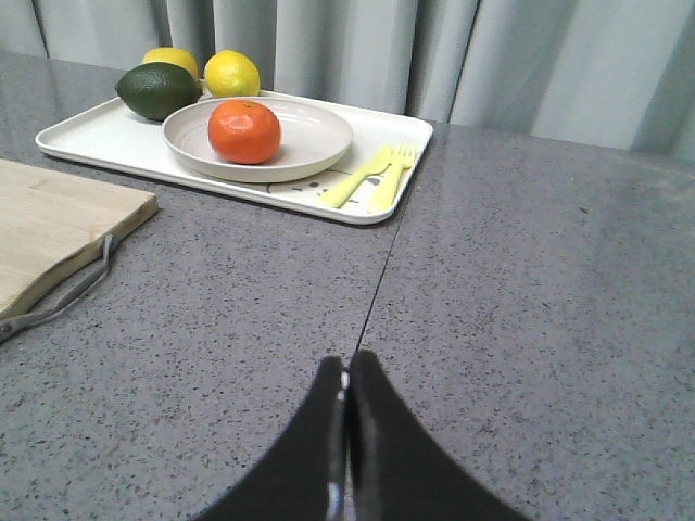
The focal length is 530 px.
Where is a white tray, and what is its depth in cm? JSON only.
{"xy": [106, 136], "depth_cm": 59.4}
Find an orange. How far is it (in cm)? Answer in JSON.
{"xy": [244, 132], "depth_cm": 51.5}
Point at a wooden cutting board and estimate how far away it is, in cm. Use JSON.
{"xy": [59, 216], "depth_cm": 42.5}
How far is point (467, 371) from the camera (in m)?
0.34
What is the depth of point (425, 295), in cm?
40.3
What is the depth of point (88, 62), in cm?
81.4
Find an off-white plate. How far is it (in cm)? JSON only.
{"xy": [317, 136], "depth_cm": 62.2}
